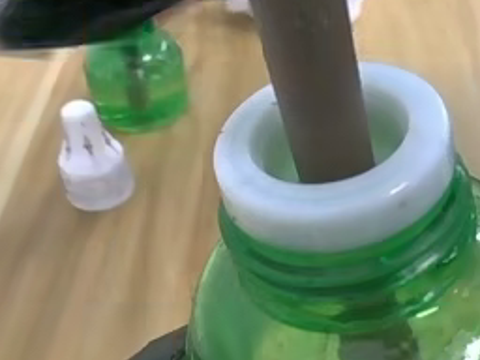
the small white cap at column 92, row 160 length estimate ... 4.7 cm.
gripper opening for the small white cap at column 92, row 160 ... 2.6 cm.
